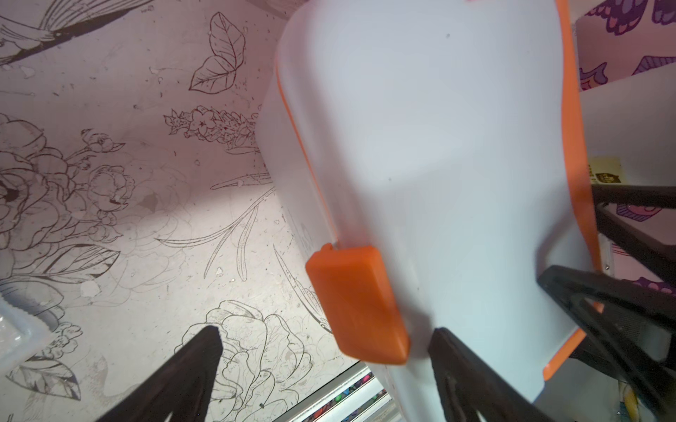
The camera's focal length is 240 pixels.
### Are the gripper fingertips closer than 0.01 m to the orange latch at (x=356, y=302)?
No

